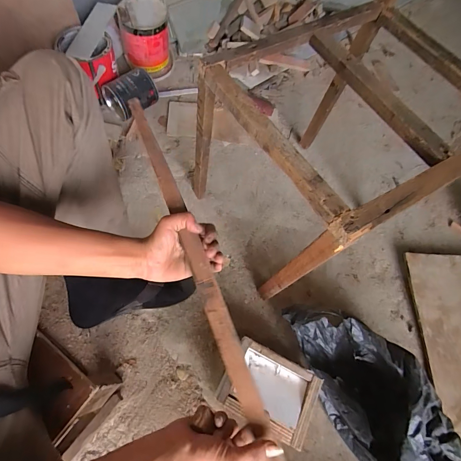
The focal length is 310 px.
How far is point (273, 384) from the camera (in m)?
0.540
